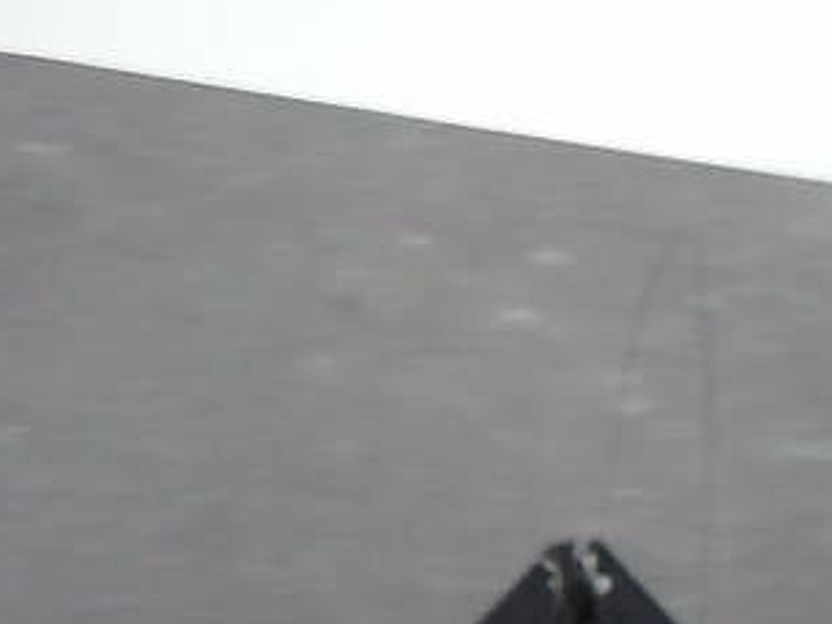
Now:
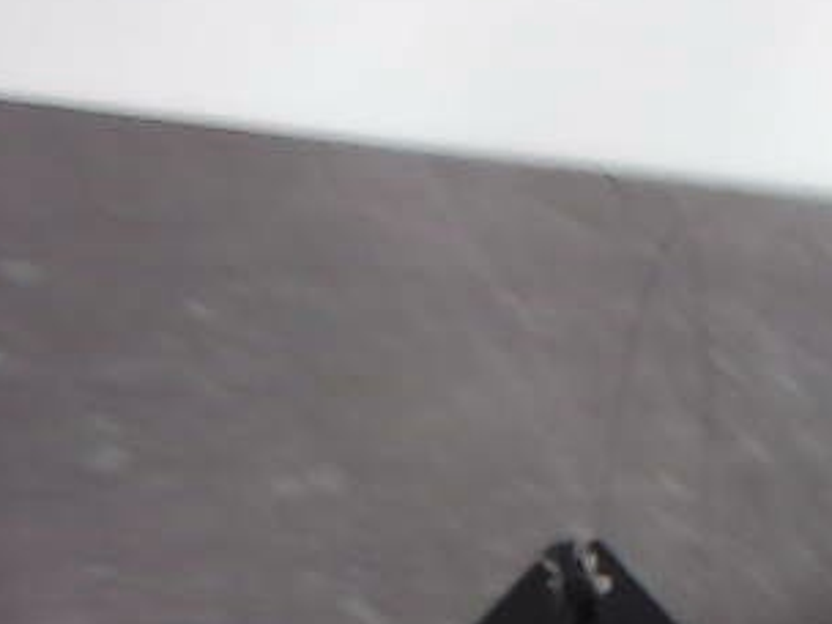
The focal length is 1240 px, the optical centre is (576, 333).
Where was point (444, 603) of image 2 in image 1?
out of view
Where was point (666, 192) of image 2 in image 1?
out of view
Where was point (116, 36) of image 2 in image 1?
[631, 80]
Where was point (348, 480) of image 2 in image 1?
out of view
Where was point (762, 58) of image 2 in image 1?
out of view
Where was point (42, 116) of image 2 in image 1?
[562, 152]
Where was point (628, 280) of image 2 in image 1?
out of view
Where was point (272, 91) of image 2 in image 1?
[768, 135]
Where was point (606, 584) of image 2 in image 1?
on the gripper
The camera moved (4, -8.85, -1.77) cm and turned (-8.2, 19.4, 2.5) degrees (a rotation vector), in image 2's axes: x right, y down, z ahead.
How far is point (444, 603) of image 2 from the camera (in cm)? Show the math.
Match in image 1: out of view, so can't triangulate
Depth ≈ 48.3 cm
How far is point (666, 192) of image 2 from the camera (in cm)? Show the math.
Match in image 1: out of view, so can't triangulate
Depth ≈ 93.5 cm
